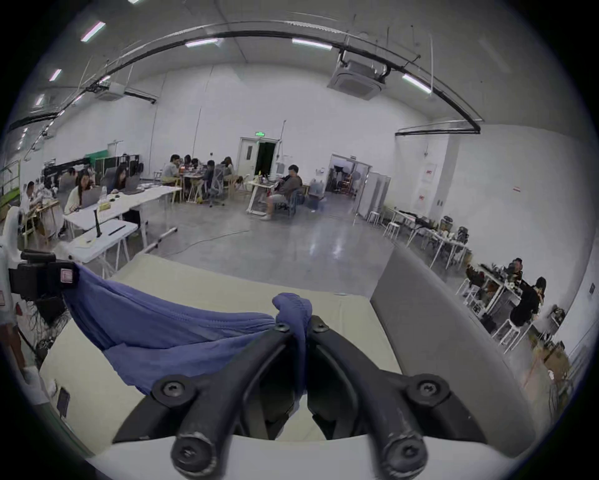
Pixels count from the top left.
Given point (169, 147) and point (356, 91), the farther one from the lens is point (169, 147).
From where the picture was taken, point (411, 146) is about 5.80m away.
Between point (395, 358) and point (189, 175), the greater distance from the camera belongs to point (189, 175).
